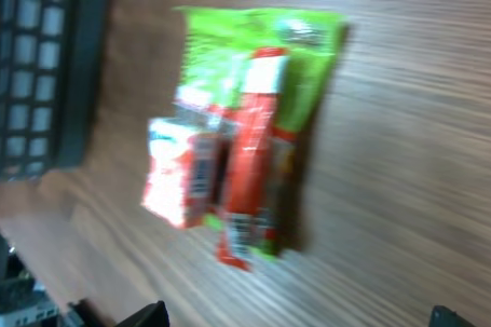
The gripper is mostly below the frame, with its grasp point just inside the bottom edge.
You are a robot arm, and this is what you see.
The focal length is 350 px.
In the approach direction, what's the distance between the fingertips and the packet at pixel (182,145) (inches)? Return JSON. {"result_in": 6.4}
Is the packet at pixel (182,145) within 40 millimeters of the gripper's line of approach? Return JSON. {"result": false}
